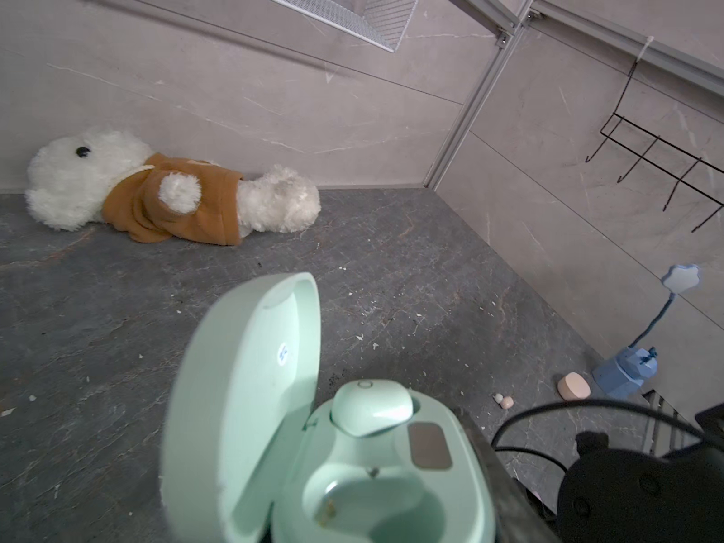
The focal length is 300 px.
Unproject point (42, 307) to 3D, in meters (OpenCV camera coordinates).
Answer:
(-0.313, 0.032, 0.329)

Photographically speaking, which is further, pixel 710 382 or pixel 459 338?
pixel 710 382

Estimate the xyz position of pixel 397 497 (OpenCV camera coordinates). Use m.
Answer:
(0.007, 0.041, 0.061)

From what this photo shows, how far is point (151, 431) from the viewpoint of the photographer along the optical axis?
293 millimetres

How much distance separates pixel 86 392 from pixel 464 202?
869mm

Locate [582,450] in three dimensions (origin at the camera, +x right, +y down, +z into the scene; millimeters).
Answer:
(110, 83, 146)

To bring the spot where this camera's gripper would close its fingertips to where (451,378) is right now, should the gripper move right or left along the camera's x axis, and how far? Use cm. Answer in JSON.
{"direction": "right", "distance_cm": 12.8}

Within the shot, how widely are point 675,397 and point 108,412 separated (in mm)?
949

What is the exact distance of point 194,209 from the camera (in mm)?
356

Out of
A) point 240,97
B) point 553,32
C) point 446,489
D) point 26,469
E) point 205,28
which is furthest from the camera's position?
point 553,32

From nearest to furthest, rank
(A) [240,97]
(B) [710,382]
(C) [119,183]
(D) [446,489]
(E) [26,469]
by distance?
1. (D) [446,489]
2. (E) [26,469]
3. (C) [119,183]
4. (A) [240,97]
5. (B) [710,382]

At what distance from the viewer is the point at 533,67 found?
0.685 meters

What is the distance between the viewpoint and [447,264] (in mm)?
656

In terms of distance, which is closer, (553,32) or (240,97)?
(240,97)

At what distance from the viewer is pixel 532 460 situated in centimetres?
40.6

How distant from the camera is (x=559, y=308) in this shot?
744 millimetres

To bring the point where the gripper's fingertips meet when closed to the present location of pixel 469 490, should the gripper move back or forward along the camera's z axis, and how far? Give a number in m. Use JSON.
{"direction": "back", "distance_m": 0.036}

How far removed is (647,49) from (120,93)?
877 mm

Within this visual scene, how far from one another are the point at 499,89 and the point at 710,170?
0.468 metres

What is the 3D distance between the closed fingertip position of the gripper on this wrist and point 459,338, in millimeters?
453

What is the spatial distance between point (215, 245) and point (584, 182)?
2.509 ft

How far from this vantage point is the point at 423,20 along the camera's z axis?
0.565 metres

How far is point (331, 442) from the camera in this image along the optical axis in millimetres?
73

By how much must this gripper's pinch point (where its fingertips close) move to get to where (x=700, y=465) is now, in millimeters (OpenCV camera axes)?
(113, 18, 5)

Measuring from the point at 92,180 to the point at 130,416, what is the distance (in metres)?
0.242

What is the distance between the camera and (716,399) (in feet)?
1.815

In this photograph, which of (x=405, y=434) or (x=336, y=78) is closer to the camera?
(x=405, y=434)
